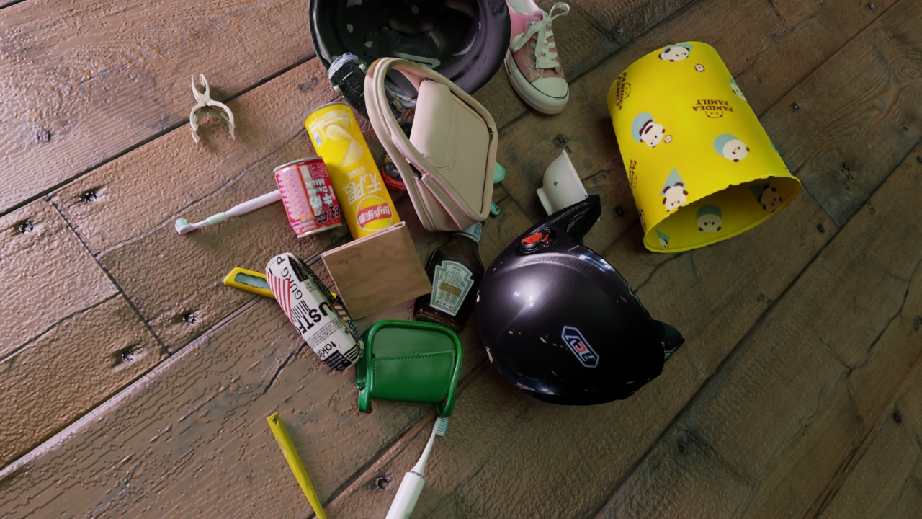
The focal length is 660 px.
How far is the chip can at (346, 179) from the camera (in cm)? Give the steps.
Opposite edges: (323, 105), (378, 232)
Real span parallel to the image plane ≈ 18.6 cm
Span in pixels = √((378 - 323)² + (232 - 105)²) = 138 px
Depth = focal length · real span / span in pixels = 660 · 18.6 / 138 = 89.0 cm
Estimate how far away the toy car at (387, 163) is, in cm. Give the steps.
Opposite edges: (401, 122), (397, 191)
Real span parallel to the image plane ≈ 9.8 cm
Span in pixels = √((401 - 397)² + (191 - 122)²) = 69 px
Depth = focal length · real span / span in pixels = 660 · 9.8 / 69 = 93.7 cm
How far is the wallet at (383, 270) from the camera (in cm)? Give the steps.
Opposite edges: (335, 287), (418, 254)
Real span parallel to the image plane ≈ 11.3 cm
Span in pixels = √((418 - 335)² + (287 - 254)²) = 89 px
Depth = focal length · real span / span in pixels = 660 · 11.3 / 89 = 83.8 cm
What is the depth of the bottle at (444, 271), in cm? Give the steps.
Opposite edges: (479, 223), (449, 327)
Real span parallel to the image plane ≈ 15.1 cm
Span in pixels = √((479 - 449)² + (327 - 223)²) = 108 px
Depth = focal length · real span / span in pixels = 660 · 15.1 / 108 = 92.3 cm
